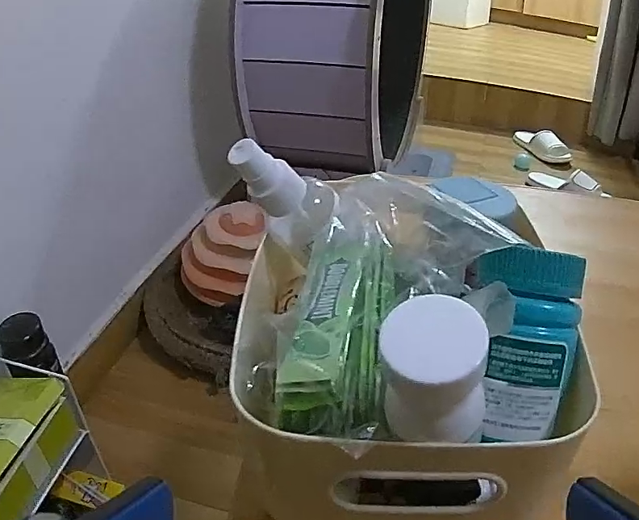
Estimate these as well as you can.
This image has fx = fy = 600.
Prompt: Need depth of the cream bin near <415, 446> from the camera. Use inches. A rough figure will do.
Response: approx. 8 in

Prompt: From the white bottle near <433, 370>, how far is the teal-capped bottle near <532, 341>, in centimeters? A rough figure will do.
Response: approx. 7 cm

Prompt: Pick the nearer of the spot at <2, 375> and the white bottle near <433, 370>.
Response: the white bottle near <433, 370>

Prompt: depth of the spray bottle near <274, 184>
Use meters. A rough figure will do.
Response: approx. 0.27 m

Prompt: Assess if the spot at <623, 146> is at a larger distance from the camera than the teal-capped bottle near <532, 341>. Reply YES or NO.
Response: YES

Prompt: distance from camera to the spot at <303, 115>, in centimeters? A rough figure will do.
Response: approx. 117 cm

